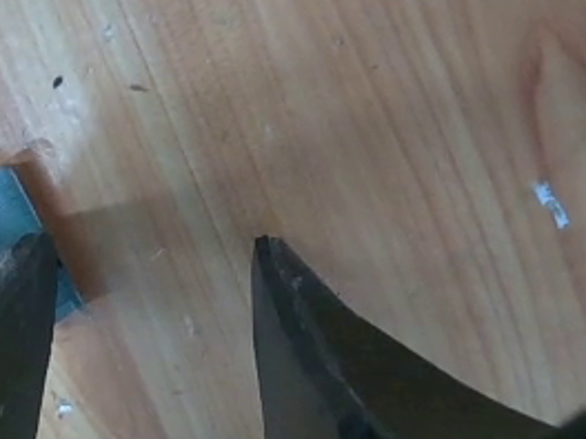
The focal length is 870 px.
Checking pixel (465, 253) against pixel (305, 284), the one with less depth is pixel (305, 284).
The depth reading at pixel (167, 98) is 14.1 cm.
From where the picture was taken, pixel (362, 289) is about 15.6 cm away.
